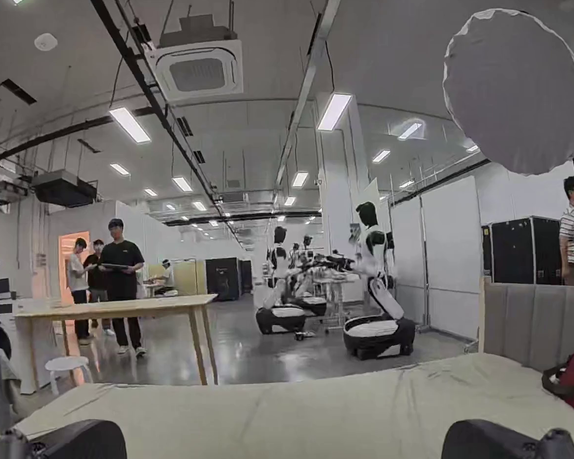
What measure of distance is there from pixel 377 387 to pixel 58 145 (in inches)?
356.80

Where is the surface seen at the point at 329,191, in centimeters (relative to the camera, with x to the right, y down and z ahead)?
(96.2, -89.7, 639.3)

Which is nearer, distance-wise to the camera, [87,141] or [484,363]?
[484,363]

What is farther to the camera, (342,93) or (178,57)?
(342,93)

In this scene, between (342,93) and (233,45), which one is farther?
(342,93)

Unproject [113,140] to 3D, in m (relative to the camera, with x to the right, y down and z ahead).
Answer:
(-4.864, -2.780, 6.846)

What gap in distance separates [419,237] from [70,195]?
24.667ft

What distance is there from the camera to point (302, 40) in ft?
15.355

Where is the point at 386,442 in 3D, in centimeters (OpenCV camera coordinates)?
(26.4, 53.5, 54.1)

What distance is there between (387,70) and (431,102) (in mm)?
1948

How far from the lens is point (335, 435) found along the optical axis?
60.6 cm

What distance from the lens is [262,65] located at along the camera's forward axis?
17.585ft

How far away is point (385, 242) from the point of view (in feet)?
8.432

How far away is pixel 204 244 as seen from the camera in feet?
25.754

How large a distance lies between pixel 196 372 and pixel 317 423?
2136 mm

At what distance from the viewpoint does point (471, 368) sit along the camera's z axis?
0.917 m

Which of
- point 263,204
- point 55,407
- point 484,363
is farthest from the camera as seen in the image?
point 263,204

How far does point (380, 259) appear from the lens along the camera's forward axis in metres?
2.552

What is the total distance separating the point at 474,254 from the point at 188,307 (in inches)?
108.02

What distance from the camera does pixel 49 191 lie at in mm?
5103

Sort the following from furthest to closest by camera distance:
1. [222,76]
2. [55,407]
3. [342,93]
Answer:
[342,93], [222,76], [55,407]

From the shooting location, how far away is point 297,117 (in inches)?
230.81

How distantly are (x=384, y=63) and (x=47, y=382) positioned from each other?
7476 millimetres
